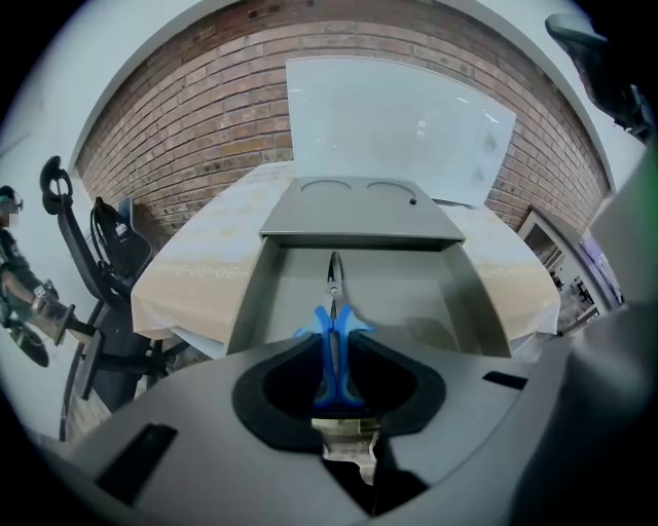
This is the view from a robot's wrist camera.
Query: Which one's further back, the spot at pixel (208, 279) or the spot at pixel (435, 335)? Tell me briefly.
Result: The spot at pixel (208, 279) sits farther back.
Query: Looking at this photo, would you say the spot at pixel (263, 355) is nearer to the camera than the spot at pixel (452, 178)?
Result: Yes
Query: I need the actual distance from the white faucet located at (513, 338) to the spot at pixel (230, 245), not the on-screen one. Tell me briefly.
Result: No white faucet in view, so I can't say.
